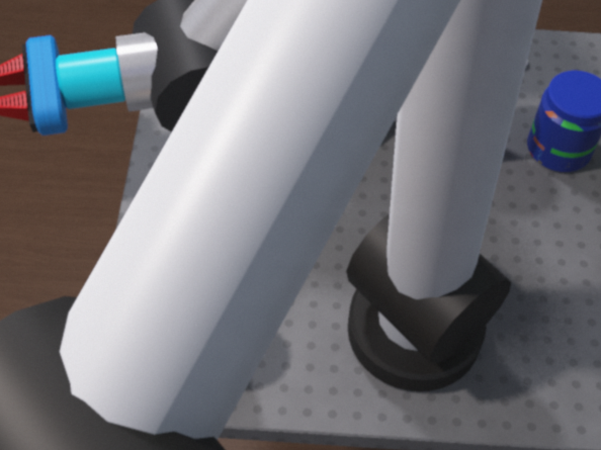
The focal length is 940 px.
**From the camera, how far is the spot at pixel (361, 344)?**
Around 0.937 m.

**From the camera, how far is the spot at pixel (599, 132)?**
Around 1.062 m.

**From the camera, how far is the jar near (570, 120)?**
Around 1.042 m.

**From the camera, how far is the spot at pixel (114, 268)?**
Around 0.380 m.

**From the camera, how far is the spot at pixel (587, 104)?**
Around 1.042 m.

